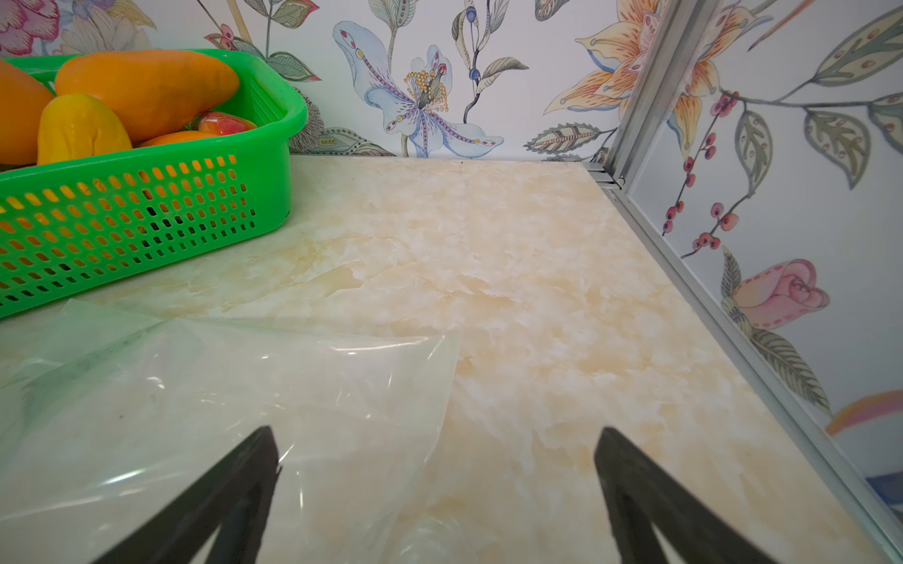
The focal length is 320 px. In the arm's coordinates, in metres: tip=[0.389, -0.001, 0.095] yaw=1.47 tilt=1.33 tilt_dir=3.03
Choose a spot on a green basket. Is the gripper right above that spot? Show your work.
Green basket: at (105, 218)
Where the gripper would land: (433, 529)
Error right in the image ≈ -0.215 m
Error up in the image ≈ 0.132 m
Image right, in the arm's axes = (cos(yaw), sin(yaw)) = (cos(1.47), sin(1.47)) = (0.101, 0.995)
Image up, in the arm's axes = (-sin(yaw), cos(yaw)) = (-0.995, 0.101)
Move = error right * image right + error up * image up = -0.215 * (0.101, 0.995) + 0.132 * (-0.995, 0.101) = (-0.153, -0.201) m
New position = tip + move = (0.389, -0.001) + (-0.153, -0.201) = (0.236, -0.202) m
Length of the move = sqrt((-0.153)^2 + (-0.201)^2) = 0.253 m
Lined up (within 0.02 m)? 0.253 >= 0.02, so no
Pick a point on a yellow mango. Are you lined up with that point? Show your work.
Yellow mango: at (80, 130)
Where the gripper would land: (433, 529)
Error right in the image ≈ -0.257 m
Error up in the image ≈ 0.187 m
Image right, in the arm's axes = (cos(yaw), sin(yaw)) = (cos(1.47), sin(1.47)) = (0.101, 0.995)
Image up, in the arm's axes = (-sin(yaw), cos(yaw)) = (-0.995, 0.101)
Move = error right * image right + error up * image up = -0.257 * (0.101, 0.995) + 0.187 * (-0.995, 0.101) = (-0.212, -0.237) m
New position = tip + move = (0.389, -0.001) + (-0.212, -0.237) = (0.177, -0.238) m
Length of the move = sqrt((-0.212)^2 + (-0.237)^2) = 0.318 m
Lined up (within 0.02 m)? 0.318 >= 0.02, so no
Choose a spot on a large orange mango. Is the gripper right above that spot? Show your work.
Large orange mango: at (158, 87)
Where the gripper would land: (433, 529)
Error right in the image ≈ -0.258 m
Error up in the image ≈ 0.273 m
Image right, in the arm's axes = (cos(yaw), sin(yaw)) = (cos(1.47), sin(1.47)) = (0.101, 0.995)
Image up, in the arm's axes = (-sin(yaw), cos(yaw)) = (-0.995, 0.101)
Move = error right * image right + error up * image up = -0.258 * (0.101, 0.995) + 0.273 * (-0.995, 0.101) = (-0.298, -0.229) m
New position = tip + move = (0.389, -0.001) + (-0.298, -0.229) = (0.091, -0.230) m
Length of the move = sqrt((-0.298)^2 + (-0.229)^2) = 0.376 m
Lined up (within 0.02 m)? 0.376 >= 0.02, so no
